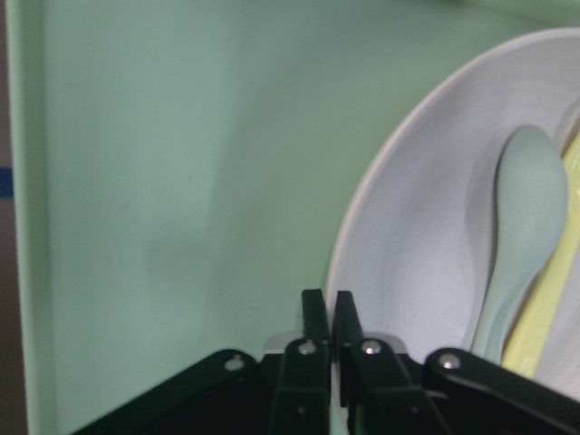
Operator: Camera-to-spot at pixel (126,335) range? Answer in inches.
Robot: 5.9
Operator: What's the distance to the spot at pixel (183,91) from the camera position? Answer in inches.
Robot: 5.3
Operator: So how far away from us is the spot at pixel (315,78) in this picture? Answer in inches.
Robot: 5.8
